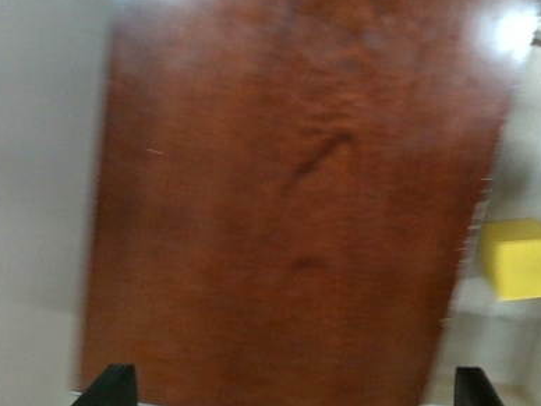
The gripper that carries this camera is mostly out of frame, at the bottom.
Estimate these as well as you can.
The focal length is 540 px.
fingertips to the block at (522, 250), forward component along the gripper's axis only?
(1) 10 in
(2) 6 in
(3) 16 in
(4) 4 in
(1) 10 in

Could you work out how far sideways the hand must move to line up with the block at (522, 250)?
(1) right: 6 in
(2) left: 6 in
(1) right: 6 in

